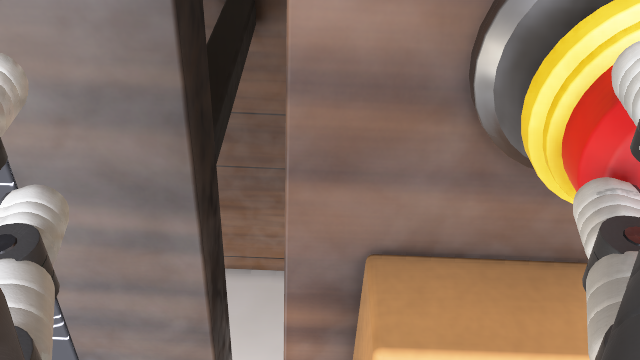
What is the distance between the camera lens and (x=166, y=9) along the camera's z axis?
0.200 metres

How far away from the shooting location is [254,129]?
1.095 meters

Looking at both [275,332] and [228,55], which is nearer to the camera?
[228,55]

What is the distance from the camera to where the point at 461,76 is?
0.704 feet

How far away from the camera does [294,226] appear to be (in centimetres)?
26.2

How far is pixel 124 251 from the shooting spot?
27.3 centimetres

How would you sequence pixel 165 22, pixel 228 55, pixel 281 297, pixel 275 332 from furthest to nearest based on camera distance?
pixel 281 297 > pixel 275 332 > pixel 228 55 > pixel 165 22

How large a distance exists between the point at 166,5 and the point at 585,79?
14.2 cm

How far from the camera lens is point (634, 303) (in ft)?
0.199

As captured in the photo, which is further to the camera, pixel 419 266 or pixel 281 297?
pixel 281 297

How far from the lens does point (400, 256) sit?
0.269m

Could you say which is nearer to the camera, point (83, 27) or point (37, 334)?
point (37, 334)

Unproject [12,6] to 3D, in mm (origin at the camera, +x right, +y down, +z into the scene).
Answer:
(-111, -63, 200)

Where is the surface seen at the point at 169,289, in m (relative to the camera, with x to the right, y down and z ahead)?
(-0.079, 0.057, 0.289)

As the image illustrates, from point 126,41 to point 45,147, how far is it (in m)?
0.066

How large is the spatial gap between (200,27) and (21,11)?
0.071 meters

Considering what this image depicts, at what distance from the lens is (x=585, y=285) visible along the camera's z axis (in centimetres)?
12.9

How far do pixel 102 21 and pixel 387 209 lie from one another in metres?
0.142

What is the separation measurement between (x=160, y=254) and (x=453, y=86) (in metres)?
0.161

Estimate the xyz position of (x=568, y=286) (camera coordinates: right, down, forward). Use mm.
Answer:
(116, 50, 257)

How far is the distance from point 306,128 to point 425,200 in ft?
0.215

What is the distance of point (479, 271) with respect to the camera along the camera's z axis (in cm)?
26.3

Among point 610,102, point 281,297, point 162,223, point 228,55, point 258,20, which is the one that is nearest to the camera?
point 610,102
